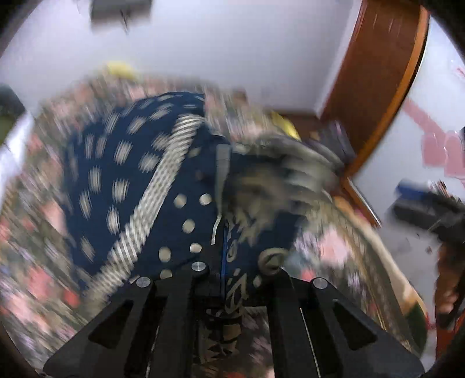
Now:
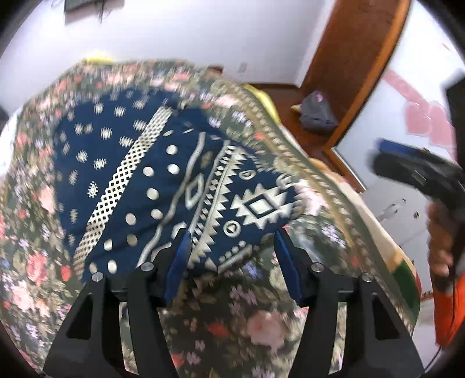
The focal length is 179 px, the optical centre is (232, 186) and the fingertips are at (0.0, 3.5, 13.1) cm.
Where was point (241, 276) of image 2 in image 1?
[264, 328]
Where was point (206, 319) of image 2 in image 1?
[226, 368]
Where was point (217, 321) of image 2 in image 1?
[236, 370]
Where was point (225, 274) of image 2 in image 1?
[250, 326]
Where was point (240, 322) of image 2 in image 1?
[260, 369]
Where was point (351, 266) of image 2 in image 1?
[370, 312]
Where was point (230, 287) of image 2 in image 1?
[252, 338]
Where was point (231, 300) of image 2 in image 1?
[253, 351]
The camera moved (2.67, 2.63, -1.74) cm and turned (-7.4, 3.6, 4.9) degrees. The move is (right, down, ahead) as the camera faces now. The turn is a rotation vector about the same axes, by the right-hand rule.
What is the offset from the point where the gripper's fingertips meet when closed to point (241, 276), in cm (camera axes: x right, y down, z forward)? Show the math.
Same point in image 1: (264, 328)
Lens distortion: too large to triangulate
Depth ≈ 17.5 cm
Right of the camera ≈ 1.0 cm
Down from the camera ≈ 9.6 cm
From the fingertips = (right, down, depth) - fingertips = (1.0, 9.6, 17.5) - (0.0, 3.5, 13.1) = (1.0, 6.1, 4.4) cm
If I closed now, would that point be between the fingertips? no
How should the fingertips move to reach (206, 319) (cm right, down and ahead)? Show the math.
Same point in image 1: (226, 368)
Lens distortion: too large to triangulate
Depth ≈ 14.5 cm
Right of the camera ≈ -2.7 cm
Down from the camera ≈ 13.7 cm
From the fingertips = (right, down, depth) - fingertips = (-2.7, 13.7, 14.5) - (0.0, 3.5, 13.1) = (-2.7, 10.2, 1.4) cm
If I closed now, would that point be between the fingertips? no
